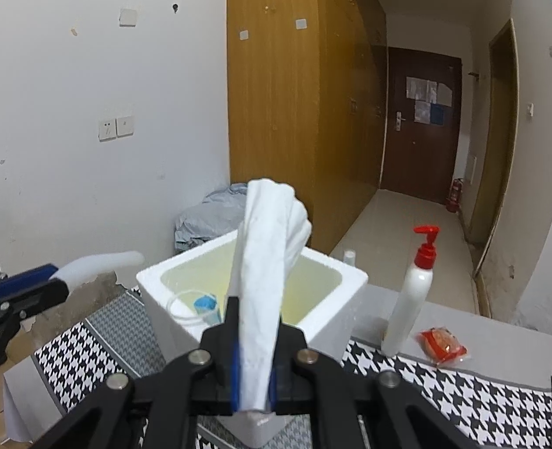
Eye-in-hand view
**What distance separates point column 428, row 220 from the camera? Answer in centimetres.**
Around 274.0 centimetres.

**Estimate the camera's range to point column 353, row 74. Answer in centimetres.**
168.3 centimetres or so.

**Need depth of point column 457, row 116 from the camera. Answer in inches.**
Somewhere near 107.3 inches.

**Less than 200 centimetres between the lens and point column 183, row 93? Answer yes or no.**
yes

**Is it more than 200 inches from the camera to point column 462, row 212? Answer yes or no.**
no

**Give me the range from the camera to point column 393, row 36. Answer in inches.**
It's 107.2 inches away.

